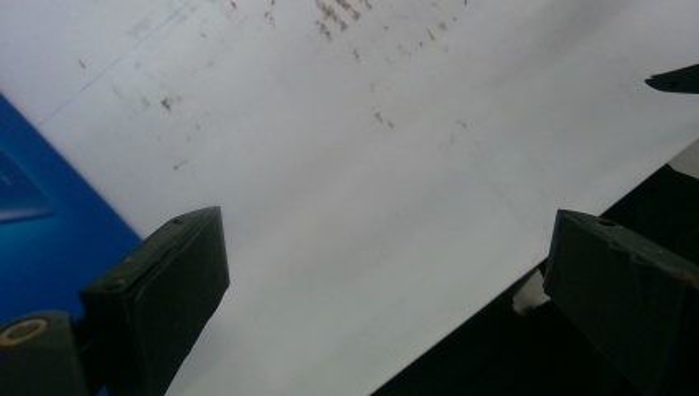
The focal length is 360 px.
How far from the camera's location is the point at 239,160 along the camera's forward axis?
0.247 m

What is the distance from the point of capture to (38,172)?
0.209 metres

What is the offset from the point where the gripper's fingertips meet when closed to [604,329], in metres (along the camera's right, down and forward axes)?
(0.044, 0.020, -0.039)

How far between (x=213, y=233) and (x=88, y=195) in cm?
19.8

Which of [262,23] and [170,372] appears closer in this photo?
[170,372]

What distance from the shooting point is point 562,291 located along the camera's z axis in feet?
0.290

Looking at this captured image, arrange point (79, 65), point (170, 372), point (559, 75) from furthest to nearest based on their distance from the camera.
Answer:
point (559, 75), point (79, 65), point (170, 372)

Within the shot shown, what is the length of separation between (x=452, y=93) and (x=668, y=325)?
215 millimetres

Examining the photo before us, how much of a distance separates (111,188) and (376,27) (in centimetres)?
21.3

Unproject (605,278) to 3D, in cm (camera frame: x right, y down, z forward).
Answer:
(5.4, 1.7, 7.5)

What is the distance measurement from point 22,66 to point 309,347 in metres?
0.271

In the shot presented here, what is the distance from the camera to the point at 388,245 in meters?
0.263

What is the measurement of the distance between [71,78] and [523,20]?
12.15 inches

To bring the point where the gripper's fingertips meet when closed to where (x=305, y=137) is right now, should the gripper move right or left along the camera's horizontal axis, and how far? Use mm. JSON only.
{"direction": "left", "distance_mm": 40}

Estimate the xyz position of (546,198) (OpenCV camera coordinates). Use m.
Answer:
(0.147, 0.000, 0.267)

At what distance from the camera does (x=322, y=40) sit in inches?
9.48

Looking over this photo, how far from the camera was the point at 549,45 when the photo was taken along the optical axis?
0.828 ft

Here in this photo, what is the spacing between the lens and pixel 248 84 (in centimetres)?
24.1

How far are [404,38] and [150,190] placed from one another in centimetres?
20.4

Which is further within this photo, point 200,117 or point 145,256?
point 200,117

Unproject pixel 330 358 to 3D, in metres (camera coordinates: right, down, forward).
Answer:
(-0.015, 0.122, 0.271)

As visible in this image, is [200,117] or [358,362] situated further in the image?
[358,362]

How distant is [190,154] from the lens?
9.63 inches

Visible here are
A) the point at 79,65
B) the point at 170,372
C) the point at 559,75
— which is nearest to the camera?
the point at 170,372

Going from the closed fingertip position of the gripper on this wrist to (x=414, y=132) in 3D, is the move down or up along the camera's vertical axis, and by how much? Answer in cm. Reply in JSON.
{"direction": "up", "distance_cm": 5.4}

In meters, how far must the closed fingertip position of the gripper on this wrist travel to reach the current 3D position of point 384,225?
0.149

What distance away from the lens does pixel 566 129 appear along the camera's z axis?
0.261 m
